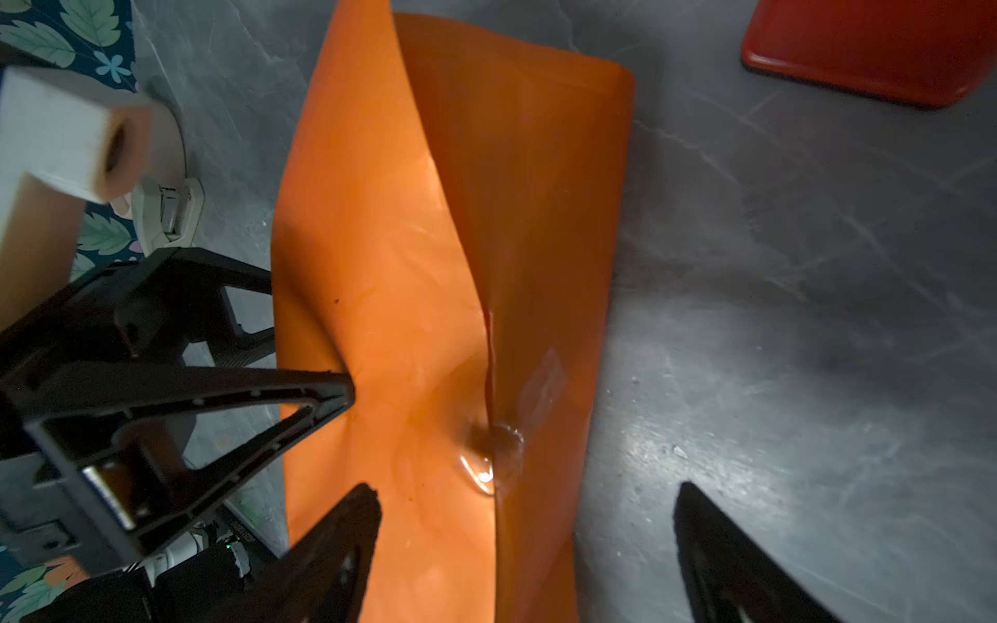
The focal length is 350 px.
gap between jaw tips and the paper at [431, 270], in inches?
2.5
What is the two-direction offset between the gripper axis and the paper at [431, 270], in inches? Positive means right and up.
-1.0, 2.0
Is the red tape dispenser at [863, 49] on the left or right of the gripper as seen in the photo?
right
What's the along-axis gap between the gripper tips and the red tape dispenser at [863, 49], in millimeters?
63
